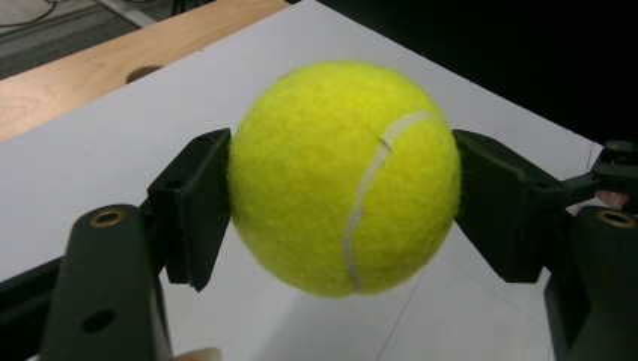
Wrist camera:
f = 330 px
Prompt: Quick one: depth of the ball @ [345, 176] (centimeters)? Round it. Don't use digits.
Response: six centimetres

Prompt: Camera-to-spot at [315, 118] range (centimeters)? Round it. Don't use digits.
Response: seven centimetres

Prompt: Check the photo: how much farther is the spot at [252, 57] than the spot at [203, 254] (centimeters)? Round it. Don't use digits.
Response: twenty-eight centimetres

